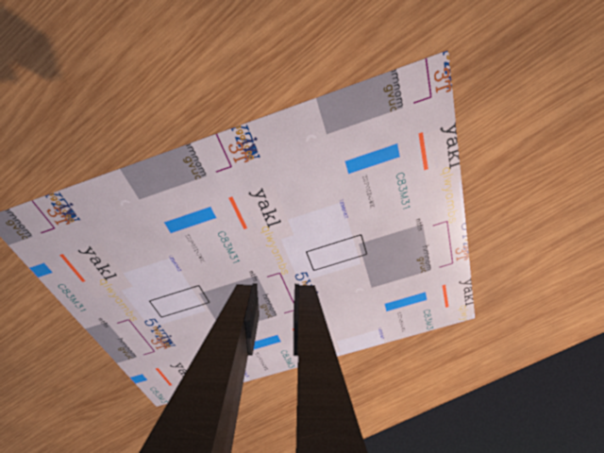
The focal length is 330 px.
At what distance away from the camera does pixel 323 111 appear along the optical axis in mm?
192

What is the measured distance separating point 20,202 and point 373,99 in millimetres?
225

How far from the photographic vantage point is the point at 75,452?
0.336 meters

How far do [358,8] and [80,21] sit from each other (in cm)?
13.8

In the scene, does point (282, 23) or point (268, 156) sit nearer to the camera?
point (282, 23)

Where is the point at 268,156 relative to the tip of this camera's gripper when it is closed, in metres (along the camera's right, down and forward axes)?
(-0.010, -0.071, 0.072)

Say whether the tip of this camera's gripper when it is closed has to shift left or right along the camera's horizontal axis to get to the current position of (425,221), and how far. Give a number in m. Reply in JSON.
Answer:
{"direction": "right", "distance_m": 0.096}

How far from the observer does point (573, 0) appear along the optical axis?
173mm

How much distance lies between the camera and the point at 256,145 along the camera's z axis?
0.199m

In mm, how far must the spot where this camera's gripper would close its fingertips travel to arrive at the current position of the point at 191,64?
133

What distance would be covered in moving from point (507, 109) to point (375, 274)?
13.6 cm

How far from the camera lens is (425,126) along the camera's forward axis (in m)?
0.200

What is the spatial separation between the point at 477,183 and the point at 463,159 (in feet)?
0.070

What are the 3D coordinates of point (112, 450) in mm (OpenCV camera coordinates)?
(-193, 229, 339)

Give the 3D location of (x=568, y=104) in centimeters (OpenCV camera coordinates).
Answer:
(16.0, -7.3, 19.9)

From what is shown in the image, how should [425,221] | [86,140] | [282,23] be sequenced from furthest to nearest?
1. [425,221]
2. [86,140]
3. [282,23]

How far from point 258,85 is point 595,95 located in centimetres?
19.9

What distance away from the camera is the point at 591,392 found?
1475 mm

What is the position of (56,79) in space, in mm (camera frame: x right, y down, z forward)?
(-130, -78, 176)

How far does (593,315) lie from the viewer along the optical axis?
28.7 cm

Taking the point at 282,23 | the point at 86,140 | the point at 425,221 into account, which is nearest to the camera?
the point at 282,23

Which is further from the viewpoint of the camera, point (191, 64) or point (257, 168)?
point (257, 168)

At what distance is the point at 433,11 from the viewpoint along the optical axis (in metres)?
0.171

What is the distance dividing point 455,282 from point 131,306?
25.0 centimetres

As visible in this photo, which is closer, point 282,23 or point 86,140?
point 282,23

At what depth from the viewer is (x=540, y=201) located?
0.753 feet
